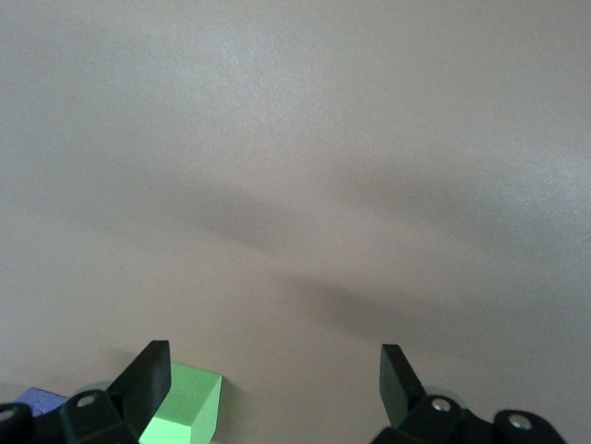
Measured from the camera, the point at (536,14) is 21.2 centimetres away.
Relative to the camera, the point at (418,290) sits at a depth of 26.2 centimetres.
The point at (191,93) lies at roughly 25.3 centimetres from the camera.
The camera sees the point at (261,46) at a depth of 23.9 centimetres.
distance from the point at (536,14) to the point at (550,231) is roughly 13.5 centimetres
Seen from the camera, the point at (550,231) lies at a depth of 23.8 centimetres.
Along the camera's viewing axis, the point at (307,114) is 24.4 centimetres out.
